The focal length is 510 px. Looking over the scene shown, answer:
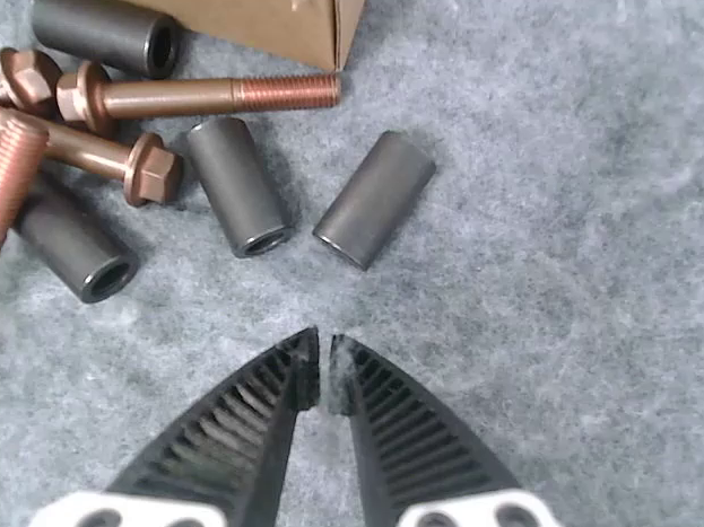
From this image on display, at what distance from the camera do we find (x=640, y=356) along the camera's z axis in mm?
135

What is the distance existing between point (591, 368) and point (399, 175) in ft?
0.24

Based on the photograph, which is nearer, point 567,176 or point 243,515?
point 243,515

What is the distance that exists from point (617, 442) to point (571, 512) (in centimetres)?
2.2

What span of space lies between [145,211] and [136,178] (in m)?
0.01

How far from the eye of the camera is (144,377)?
0.463 feet

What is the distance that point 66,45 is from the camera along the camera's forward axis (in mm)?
143

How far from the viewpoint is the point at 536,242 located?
0.14m

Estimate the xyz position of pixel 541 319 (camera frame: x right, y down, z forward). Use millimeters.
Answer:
(52, 15, 137)

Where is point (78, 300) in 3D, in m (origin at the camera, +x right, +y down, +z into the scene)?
(-0.077, 0.010, 0.145)

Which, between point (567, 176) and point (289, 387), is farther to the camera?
point (567, 176)

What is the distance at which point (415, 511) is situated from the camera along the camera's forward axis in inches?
3.00

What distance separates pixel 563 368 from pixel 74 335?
13.4 cm

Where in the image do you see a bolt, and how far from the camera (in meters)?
(208, 95), 0.142 meters

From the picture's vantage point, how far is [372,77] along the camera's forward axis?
0.494 feet

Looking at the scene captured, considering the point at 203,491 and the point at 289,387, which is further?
the point at 289,387

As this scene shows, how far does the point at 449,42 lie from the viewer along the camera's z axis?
0.15m

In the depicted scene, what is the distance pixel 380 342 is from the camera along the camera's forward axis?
0.14 m
